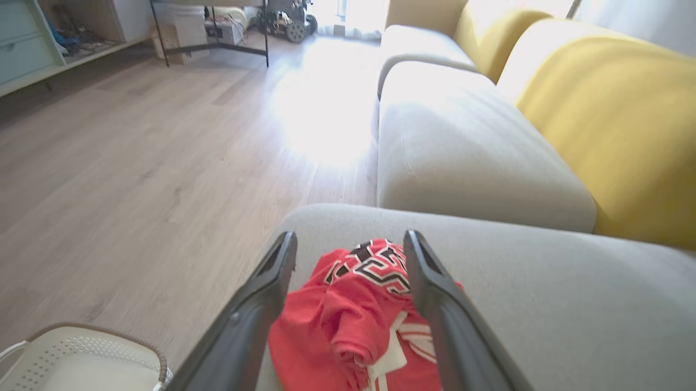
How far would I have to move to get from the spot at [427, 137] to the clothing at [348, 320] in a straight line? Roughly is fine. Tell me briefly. The real-world distance between the spot at [427, 137] and the clothing at [348, 320] is approximately 69 cm.
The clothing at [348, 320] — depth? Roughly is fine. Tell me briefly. The range from the camera to the clothing at [348, 320] is 24 cm.
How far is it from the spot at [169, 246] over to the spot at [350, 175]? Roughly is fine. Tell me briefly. The real-world distance between the spot at [169, 246] and the spot at [350, 175] is approximately 73 cm.
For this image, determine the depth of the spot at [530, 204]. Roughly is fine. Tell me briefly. The camera sees the spot at [530, 204] at a depth of 68 cm.
